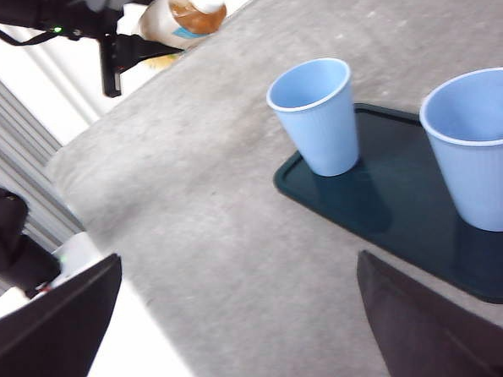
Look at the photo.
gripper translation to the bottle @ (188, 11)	Left: 4.8 cm, up: 8.4 cm, forward: 28.4 cm.
